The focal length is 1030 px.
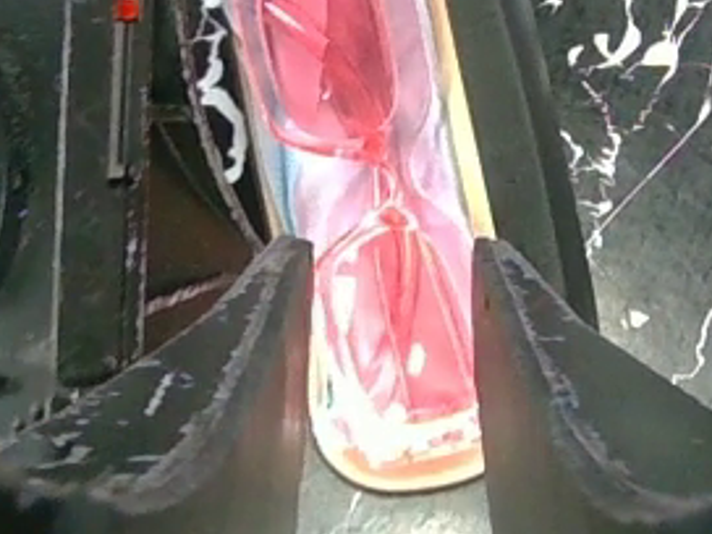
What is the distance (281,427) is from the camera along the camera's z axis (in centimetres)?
12.1

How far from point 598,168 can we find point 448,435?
0.084 meters

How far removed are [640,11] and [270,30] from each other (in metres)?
0.104

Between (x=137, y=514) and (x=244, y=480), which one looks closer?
(x=137, y=514)

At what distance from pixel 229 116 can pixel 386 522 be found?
0.122m

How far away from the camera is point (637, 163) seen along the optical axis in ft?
0.926

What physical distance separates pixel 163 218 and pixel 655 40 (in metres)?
0.148

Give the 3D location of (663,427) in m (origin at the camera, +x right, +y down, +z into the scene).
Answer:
(0.024, 0.012, 0.081)

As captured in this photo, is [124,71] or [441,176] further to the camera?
[441,176]

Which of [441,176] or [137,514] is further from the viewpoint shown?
[441,176]

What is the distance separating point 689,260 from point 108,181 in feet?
0.555

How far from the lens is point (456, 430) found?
27.3cm

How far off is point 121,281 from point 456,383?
10.6 centimetres

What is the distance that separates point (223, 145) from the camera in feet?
0.961

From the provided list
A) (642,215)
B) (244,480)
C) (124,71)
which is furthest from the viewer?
(642,215)

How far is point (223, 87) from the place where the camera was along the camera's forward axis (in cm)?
29.1

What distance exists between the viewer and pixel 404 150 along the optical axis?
0.259 metres

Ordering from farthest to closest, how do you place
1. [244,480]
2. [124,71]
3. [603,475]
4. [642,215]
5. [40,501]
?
1. [642,215]
2. [124,71]
3. [244,480]
4. [603,475]
5. [40,501]

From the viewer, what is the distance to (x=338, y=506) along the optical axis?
0.979ft

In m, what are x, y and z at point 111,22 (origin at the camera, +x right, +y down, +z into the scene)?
(-0.043, -0.043, 0.177)

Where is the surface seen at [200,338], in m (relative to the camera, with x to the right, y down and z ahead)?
(-0.016, 0.007, 0.107)

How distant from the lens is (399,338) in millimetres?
265

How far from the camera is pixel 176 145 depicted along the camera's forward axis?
0.219 m
